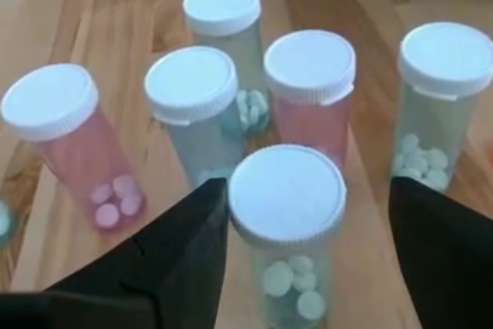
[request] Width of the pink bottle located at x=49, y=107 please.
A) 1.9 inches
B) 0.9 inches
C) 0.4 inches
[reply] B
